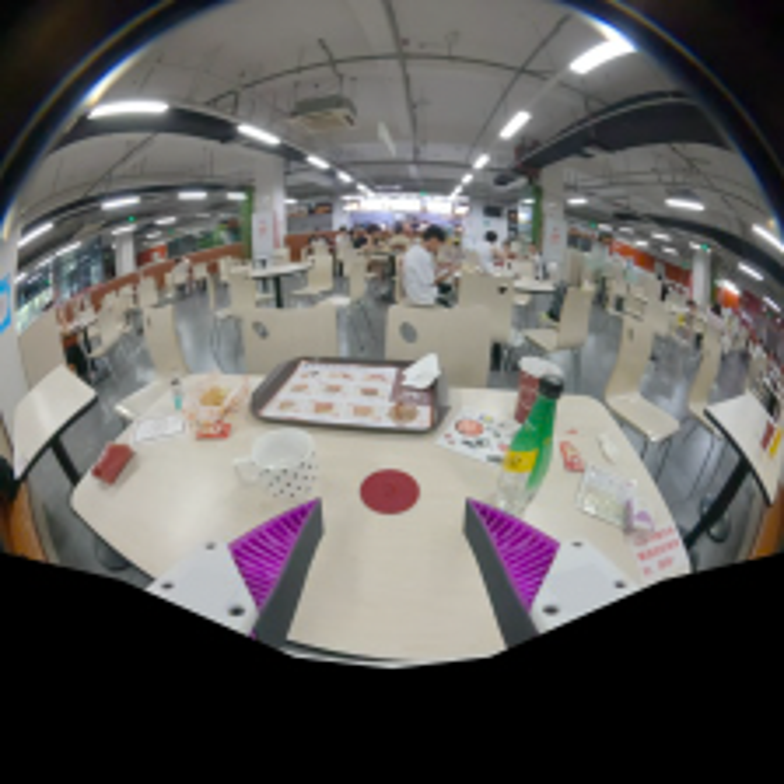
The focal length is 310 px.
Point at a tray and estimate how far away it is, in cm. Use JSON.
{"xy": [344, 393], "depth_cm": 67.0}
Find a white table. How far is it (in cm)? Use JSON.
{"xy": [351, 561], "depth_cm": 33.2}
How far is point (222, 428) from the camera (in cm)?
54.5
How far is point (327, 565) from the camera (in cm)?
32.4
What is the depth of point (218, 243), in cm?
603.5
